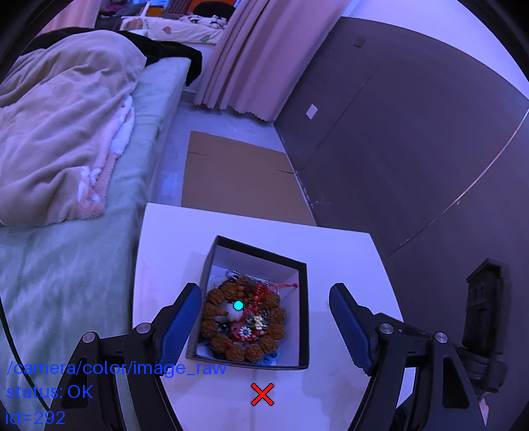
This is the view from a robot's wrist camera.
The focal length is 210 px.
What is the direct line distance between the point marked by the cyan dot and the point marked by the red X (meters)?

Estimated: 0.106 m.

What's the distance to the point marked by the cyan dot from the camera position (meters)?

That's 0.191 m.

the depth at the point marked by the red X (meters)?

Close to 0.160 m.

